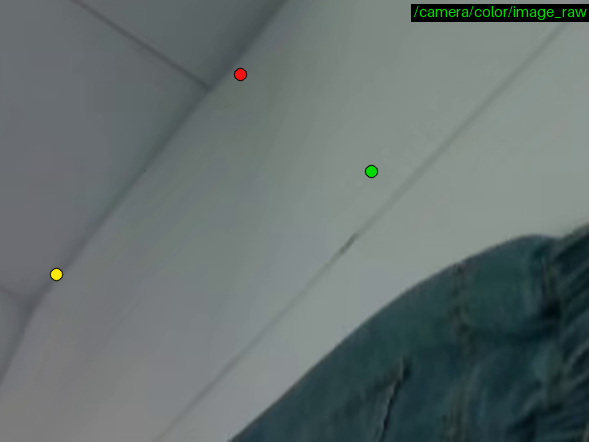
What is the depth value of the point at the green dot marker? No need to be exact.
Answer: The camera is 62 centimetres from the point at the green dot marker.
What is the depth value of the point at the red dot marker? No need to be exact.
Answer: Maybe 116 centimetres.
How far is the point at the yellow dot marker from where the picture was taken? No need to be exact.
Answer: I'd estimate 138 centimetres.
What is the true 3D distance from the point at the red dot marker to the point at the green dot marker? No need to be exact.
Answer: Looks like 56 centimetres.
